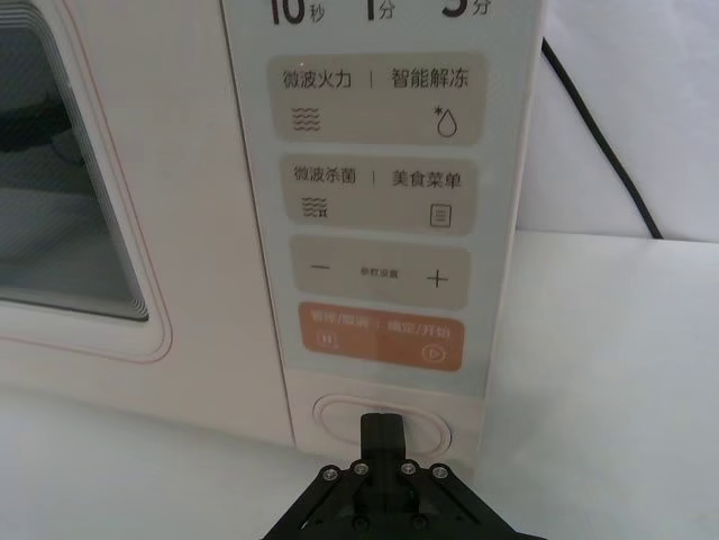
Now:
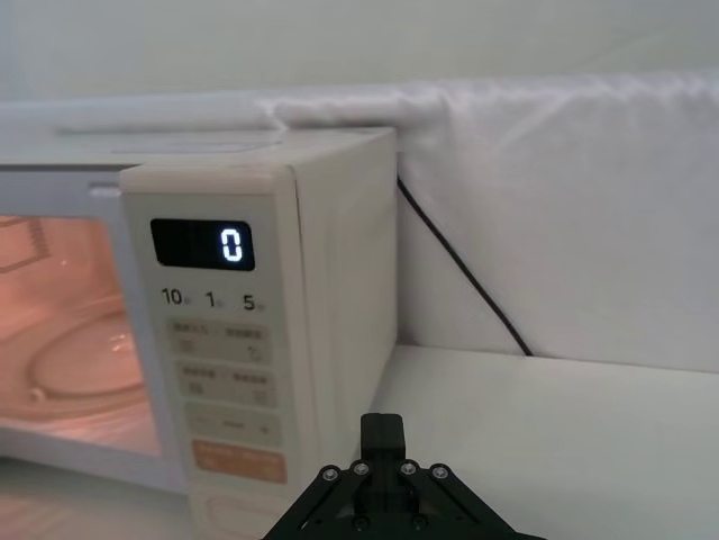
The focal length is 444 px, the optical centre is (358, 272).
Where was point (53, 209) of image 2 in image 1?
out of view
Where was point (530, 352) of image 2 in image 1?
[660, 234]
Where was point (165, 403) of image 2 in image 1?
[257, 241]
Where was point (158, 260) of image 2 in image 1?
out of view
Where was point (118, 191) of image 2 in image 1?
out of view
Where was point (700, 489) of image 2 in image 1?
out of view
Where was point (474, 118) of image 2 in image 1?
out of view
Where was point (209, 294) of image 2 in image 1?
out of view
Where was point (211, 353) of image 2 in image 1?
[355, 132]
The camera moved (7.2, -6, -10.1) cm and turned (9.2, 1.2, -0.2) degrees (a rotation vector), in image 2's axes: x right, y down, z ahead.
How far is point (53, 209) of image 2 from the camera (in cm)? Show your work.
Match in image 1: out of view, so can't triangulate
Estimated depth ≈ 22.0 cm
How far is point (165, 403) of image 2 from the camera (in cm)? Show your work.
Match in image 1: (257, 241)
Lens distortion: small
Corrected for the turn = (257, 241) rotated by (-9.2, -1.2, 0.2) degrees = (247, 312)
Disparity in y = 312 - 403 = -91 px
Pixels from centre = 312 - 272 = 40 px
Depth = (focal length * move down - pixels from centre * move ahead) / disparity = (444 * (-6) - 40 * (-10.1)) / (-91) = (-2664 - (-404)) / (-91) = -2260 / (-91) = 24.8 cm
